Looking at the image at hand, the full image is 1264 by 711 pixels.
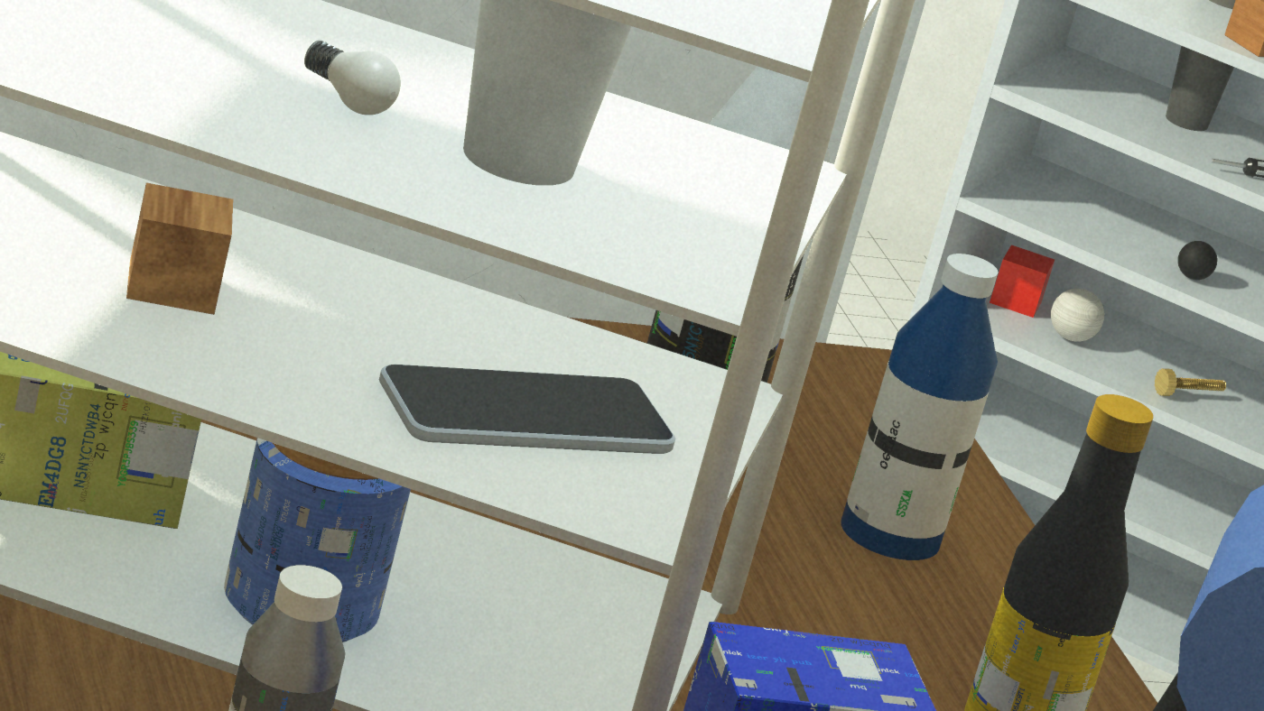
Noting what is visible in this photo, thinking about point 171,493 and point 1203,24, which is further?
point 1203,24

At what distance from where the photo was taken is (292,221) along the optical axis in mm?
2575

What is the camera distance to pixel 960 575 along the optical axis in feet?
7.497

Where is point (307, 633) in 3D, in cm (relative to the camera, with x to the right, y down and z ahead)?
(-15.3, 13.1, 184.8)

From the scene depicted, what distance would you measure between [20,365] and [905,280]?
117.20 inches

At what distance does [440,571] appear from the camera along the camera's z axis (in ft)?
6.975

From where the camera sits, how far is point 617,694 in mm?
2053

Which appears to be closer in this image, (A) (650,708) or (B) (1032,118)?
(A) (650,708)

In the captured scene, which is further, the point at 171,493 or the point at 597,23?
the point at 171,493

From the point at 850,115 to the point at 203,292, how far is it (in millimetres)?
349

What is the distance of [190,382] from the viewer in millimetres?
1960

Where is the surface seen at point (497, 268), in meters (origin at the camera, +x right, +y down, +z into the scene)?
(-0.090, -0.058, 2.632)

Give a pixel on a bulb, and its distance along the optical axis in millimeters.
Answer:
(357, 77), 1956 millimeters

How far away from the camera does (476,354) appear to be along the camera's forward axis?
2.069 m

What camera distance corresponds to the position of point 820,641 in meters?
1.811

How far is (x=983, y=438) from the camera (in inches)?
166.77

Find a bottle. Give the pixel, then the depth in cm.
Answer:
(1067,577), 198.5 cm

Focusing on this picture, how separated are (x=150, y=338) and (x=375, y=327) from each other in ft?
0.437

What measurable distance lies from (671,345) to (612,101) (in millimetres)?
288
